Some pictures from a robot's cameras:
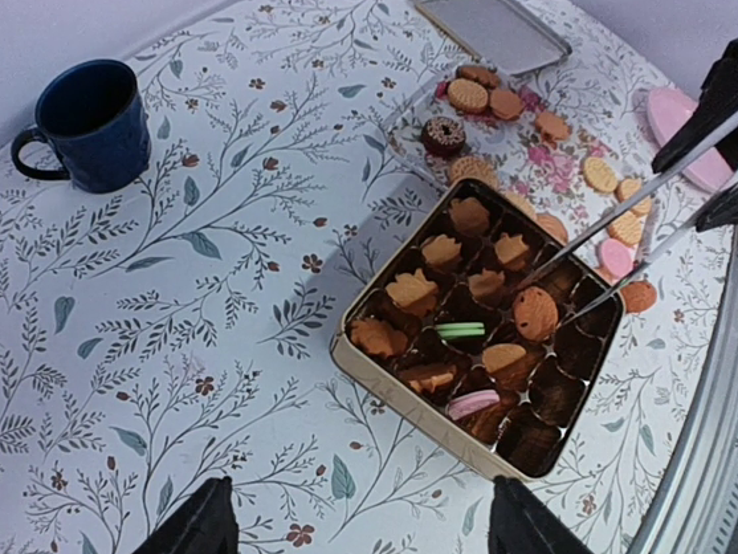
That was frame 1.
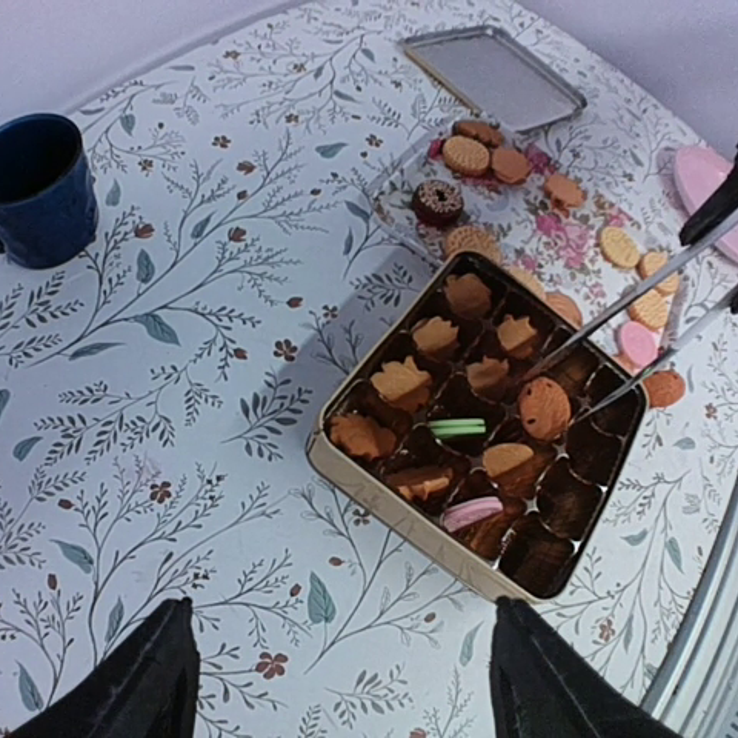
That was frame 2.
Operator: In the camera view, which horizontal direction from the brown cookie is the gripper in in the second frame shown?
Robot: left
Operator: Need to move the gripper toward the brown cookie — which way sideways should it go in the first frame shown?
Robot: right
